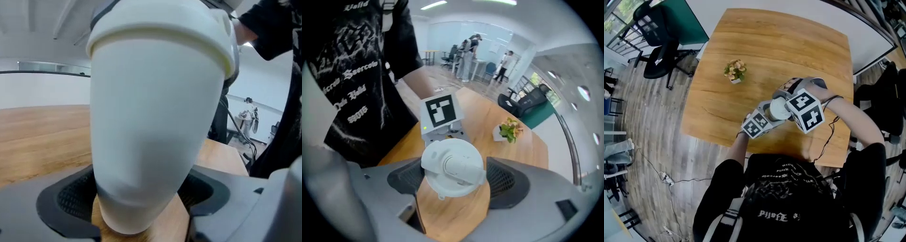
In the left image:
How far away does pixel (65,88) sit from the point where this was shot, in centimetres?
Around 54.2 centimetres
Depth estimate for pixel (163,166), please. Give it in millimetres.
Around 71 millimetres
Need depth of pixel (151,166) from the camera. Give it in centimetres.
Around 6.9 centimetres
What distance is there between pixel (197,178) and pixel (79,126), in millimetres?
Around 394 millimetres
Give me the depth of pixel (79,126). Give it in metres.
Around 0.319 metres
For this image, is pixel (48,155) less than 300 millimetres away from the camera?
Yes
